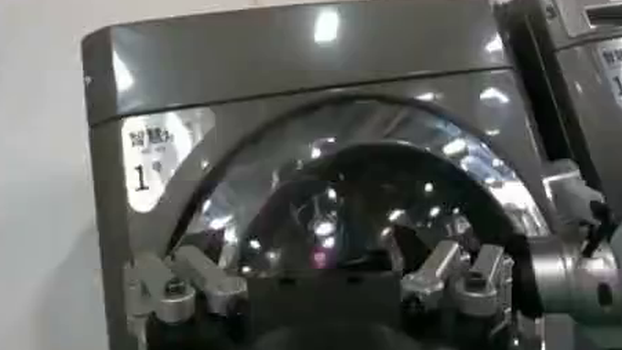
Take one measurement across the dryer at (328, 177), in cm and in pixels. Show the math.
Real size ≈ 63.0 cm
Edge pixels: (96, 204), (539, 153)
Size in pixels = √((539 - 96)² + (204 - 153)²) = 446 px
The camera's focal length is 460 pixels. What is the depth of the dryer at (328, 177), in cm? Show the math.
Distance from the camera = focal length · real size / size in pixels = 460 · 63.0 / 446 = 65.0 cm
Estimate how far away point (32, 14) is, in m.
1.25
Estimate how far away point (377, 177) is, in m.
0.61
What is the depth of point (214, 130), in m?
0.58
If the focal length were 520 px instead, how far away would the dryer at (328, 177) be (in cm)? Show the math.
Distance from the camera = focal length · real size / size in pixels = 520 · 63.0 / 446 = 73.5 cm
